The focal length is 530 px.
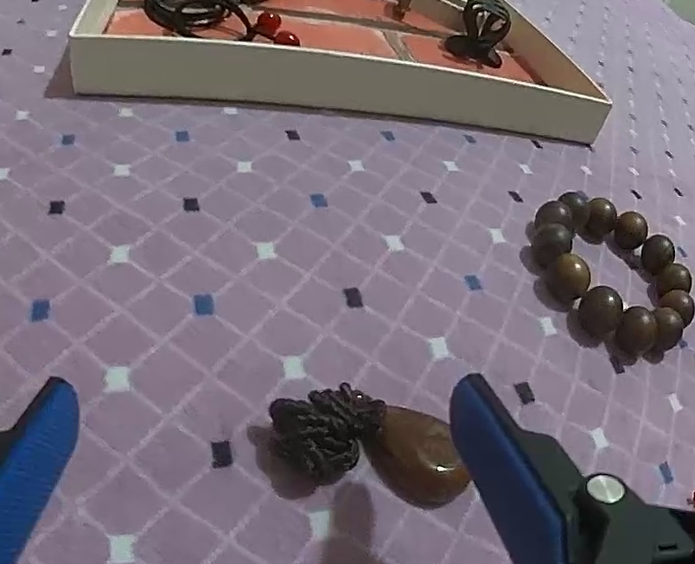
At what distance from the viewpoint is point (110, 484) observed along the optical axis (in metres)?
0.124

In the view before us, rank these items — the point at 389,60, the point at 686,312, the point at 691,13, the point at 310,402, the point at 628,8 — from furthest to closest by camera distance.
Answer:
1. the point at 691,13
2. the point at 628,8
3. the point at 389,60
4. the point at 686,312
5. the point at 310,402

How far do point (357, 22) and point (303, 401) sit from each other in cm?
32.0

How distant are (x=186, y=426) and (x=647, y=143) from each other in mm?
394

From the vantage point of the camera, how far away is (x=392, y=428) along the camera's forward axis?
0.498ft

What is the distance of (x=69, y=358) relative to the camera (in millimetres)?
143

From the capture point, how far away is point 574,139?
1.064 ft

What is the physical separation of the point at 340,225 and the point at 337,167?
0.133 ft

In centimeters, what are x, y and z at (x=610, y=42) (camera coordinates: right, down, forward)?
(33.3, -27.6, 54.5)

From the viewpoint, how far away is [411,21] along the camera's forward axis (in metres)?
0.404

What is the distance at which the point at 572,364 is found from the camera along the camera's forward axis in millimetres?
195

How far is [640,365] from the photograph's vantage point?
0.204 metres

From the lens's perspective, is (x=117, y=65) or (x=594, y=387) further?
(x=117, y=65)

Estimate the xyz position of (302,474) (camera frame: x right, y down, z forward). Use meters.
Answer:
(-0.011, 0.054, 0.143)

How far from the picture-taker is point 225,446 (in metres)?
0.142

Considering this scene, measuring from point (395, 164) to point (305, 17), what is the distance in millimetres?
179

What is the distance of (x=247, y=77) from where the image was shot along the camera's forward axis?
25.0 cm

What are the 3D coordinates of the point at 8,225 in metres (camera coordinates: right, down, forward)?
(-0.125, -0.019, 0.168)

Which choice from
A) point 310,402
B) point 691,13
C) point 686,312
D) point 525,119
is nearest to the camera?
point 310,402

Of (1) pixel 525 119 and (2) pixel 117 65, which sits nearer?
(2) pixel 117 65

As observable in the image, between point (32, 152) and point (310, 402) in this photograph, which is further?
point (32, 152)

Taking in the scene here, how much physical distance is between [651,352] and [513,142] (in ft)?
0.503

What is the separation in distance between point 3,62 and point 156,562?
28.2 centimetres
